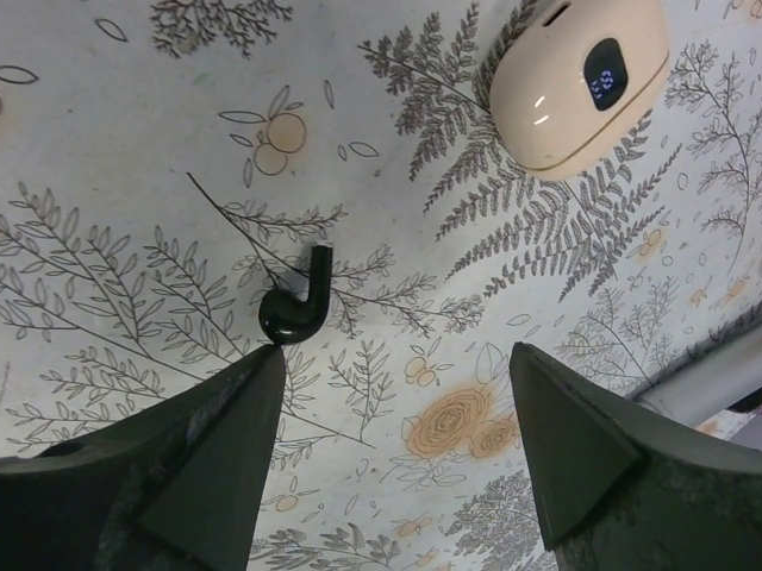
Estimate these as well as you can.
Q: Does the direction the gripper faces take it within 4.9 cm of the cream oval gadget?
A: no
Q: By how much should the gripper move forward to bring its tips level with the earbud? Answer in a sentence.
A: It's 0.9 cm.
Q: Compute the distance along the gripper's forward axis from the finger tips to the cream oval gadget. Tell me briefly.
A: 4.4 cm more.
